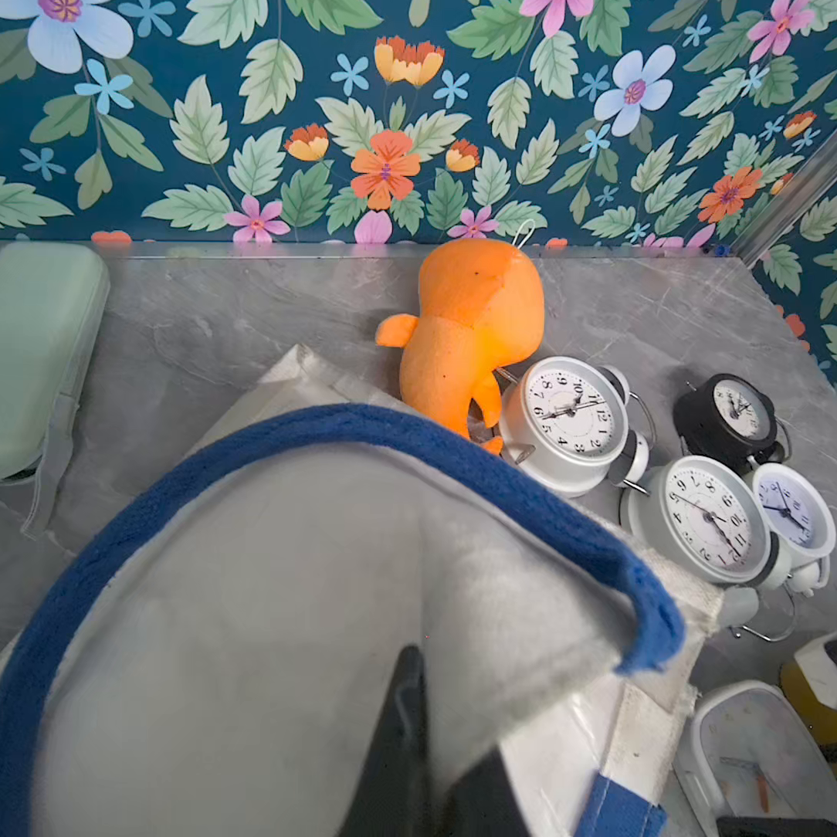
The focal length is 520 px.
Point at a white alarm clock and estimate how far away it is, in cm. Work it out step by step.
Position in the image: (568, 433)
Endpoints: (552, 357), (586, 491)
Size in the image = √((586 - 552)² + (491 - 357)²) = 138 px
True size ≈ 11.7 cm
Distance = focal length × true size / size in the image = 520 × 11.7 / 138 = 44.1 cm
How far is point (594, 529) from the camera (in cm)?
10.1
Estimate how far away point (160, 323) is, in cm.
43.9
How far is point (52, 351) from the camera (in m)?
0.35
